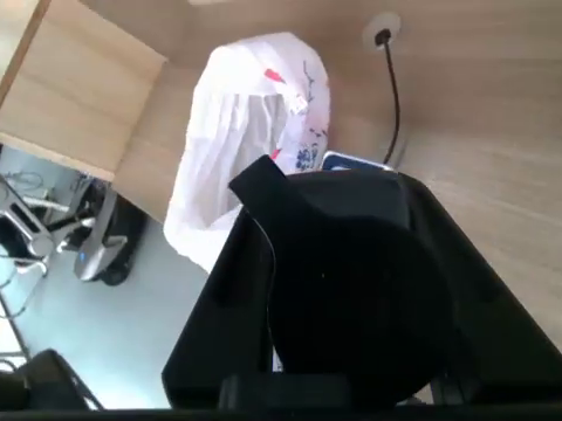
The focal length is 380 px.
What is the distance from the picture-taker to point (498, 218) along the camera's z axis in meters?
0.355

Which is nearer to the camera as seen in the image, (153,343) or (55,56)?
(55,56)

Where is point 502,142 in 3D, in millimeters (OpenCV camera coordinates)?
(223, -69, 371)

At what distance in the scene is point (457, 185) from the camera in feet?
1.279

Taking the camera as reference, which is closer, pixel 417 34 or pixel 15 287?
pixel 417 34

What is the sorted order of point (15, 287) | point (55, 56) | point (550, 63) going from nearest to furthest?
point (550, 63), point (55, 56), point (15, 287)

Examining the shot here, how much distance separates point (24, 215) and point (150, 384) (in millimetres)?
976

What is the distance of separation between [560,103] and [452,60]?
0.431 feet

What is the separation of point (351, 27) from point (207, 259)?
0.398m

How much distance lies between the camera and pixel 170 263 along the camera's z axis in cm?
194.4

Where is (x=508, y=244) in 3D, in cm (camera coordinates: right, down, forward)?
(21.1, 3.2, 34.3)

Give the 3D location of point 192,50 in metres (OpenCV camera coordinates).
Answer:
(-0.194, -0.356, 0.861)

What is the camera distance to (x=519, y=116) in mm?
367

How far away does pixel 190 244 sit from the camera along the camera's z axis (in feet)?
1.726

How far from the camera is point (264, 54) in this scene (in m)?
0.476

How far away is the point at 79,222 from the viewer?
2076 mm

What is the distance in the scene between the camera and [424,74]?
0.454 meters

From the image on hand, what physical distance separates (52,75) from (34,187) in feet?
8.688

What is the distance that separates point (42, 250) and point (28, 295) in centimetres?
127.5

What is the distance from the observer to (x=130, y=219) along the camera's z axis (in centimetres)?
204.1

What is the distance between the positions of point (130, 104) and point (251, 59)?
52.1 cm

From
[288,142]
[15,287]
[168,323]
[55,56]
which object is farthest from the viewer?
[15,287]
